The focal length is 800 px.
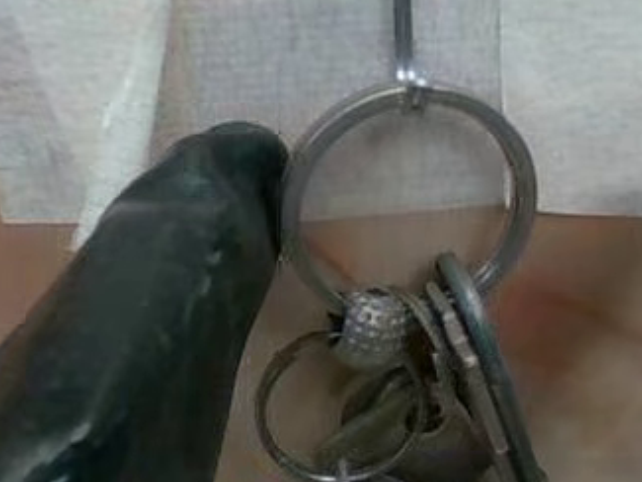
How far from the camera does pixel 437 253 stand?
11.4cm

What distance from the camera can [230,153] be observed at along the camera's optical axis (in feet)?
0.306

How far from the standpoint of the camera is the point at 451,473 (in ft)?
0.409

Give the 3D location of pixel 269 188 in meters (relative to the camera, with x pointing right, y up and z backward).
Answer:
(-0.006, 0.007, -0.099)

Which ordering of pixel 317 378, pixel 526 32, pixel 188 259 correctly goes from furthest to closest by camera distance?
1. pixel 317 378
2. pixel 526 32
3. pixel 188 259

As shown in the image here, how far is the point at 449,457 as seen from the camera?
0.124m

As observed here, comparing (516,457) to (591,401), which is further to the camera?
(591,401)

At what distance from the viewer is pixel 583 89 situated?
0.106 m

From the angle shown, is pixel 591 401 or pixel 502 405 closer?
pixel 502 405

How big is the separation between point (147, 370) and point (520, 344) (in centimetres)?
7.9

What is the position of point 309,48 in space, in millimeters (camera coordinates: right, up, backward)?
(-2, 25, -101)

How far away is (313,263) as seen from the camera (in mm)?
110

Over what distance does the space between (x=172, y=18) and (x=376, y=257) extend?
0.043 m

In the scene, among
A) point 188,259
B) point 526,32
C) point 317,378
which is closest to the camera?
point 188,259

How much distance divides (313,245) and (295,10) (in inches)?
1.30

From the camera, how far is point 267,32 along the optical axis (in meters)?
0.100

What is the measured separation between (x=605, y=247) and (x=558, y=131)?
0.075 ft

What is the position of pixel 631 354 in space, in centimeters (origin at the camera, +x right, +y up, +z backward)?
(5.2, -1.9, -13.2)

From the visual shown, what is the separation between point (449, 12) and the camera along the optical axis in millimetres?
99

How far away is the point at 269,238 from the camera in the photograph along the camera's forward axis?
98 mm

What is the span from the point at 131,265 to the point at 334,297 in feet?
0.153

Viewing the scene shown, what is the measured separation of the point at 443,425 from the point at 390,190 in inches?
1.42
